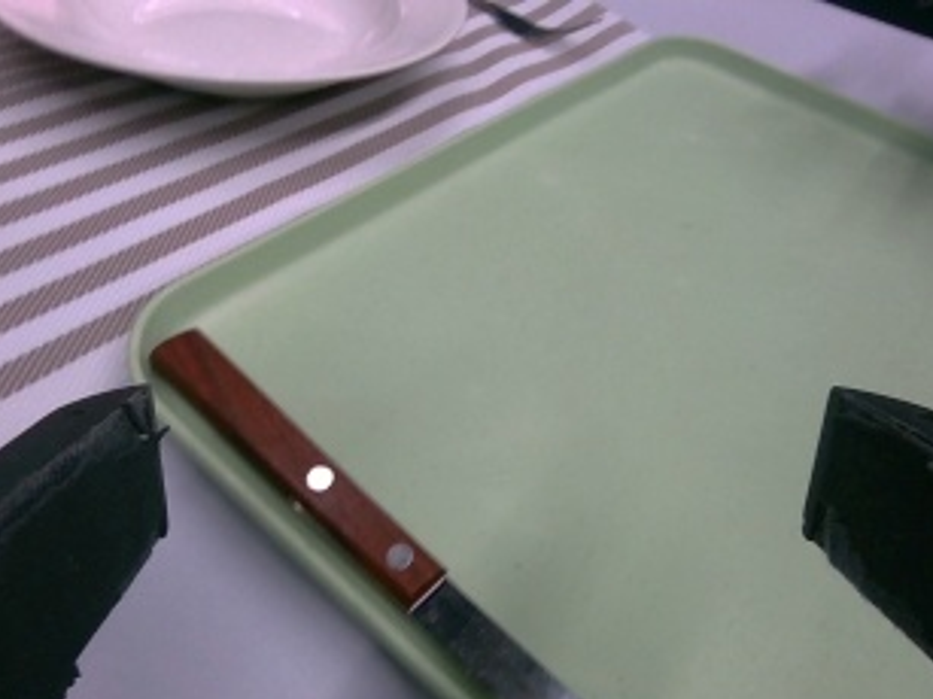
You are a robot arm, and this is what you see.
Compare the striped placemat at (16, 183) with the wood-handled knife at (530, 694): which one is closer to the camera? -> The wood-handled knife
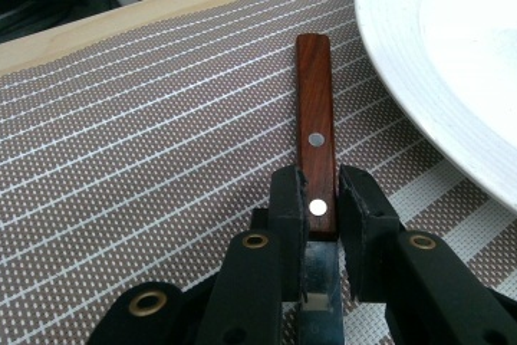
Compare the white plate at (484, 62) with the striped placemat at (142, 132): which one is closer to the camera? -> The striped placemat
